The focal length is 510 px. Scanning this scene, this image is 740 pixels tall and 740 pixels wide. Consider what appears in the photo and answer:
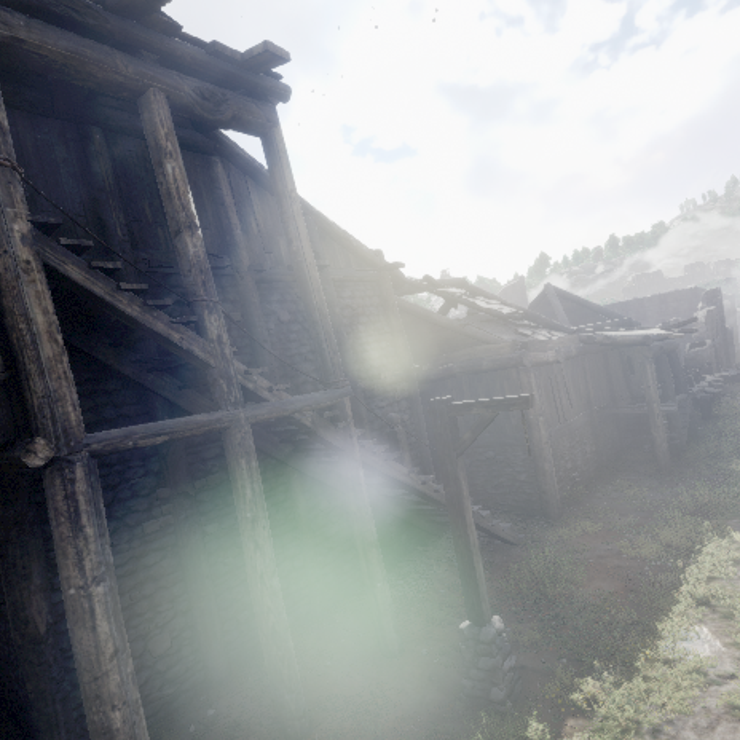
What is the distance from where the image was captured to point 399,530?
13.4m

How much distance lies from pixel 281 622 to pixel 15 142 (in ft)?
27.5

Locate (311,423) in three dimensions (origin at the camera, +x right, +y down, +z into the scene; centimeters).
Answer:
(-100, 94, 874)

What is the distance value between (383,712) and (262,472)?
4899 millimetres

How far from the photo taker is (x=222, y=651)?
8899 mm

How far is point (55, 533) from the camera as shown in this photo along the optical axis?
5.68 meters

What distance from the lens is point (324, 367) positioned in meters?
9.34

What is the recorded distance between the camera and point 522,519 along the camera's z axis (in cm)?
1514

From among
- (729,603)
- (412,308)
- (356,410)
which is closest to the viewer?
(729,603)

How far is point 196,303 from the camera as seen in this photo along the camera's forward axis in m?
7.57

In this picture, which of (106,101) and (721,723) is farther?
(106,101)

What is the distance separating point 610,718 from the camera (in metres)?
6.70

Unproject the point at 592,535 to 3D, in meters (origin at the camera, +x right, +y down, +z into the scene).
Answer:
(6.09, 4.54, 13.57)

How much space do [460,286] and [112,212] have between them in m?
15.1

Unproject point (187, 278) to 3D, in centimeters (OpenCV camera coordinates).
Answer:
(-266, -131, 759)

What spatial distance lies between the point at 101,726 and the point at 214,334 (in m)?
5.05

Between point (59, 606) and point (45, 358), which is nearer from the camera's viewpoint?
point (45, 358)

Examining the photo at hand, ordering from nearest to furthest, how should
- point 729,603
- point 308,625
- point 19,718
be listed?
point 19,718, point 729,603, point 308,625

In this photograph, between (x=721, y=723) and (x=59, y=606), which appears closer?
(x=721, y=723)

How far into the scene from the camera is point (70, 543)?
5635 millimetres

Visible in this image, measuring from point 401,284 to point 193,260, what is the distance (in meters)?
8.40

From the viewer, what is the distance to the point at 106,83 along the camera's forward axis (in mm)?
7210

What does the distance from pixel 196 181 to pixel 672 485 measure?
54.2 ft
